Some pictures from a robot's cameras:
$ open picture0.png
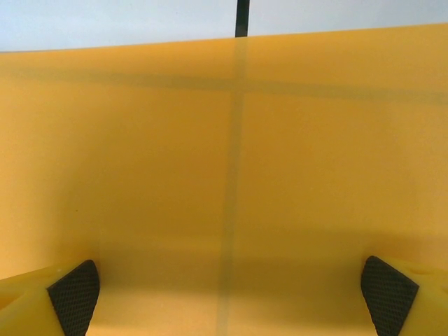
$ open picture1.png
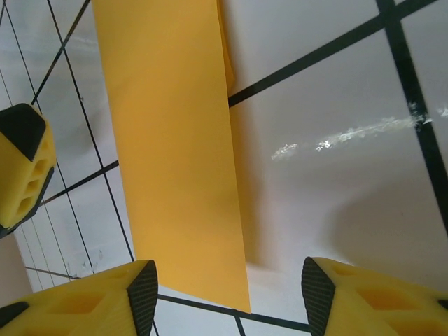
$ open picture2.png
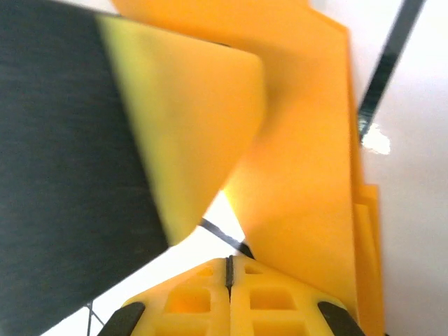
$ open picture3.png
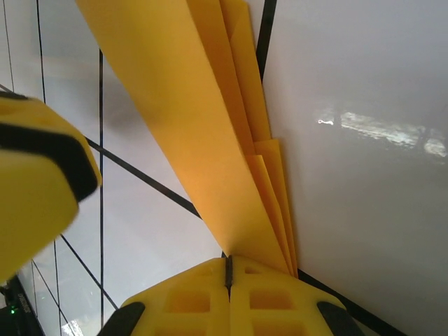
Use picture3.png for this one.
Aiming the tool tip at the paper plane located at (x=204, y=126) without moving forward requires 8 mm left and 46 mm up.
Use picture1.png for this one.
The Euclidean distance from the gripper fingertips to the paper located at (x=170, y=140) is 77 mm.
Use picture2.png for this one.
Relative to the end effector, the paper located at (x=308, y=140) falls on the right.
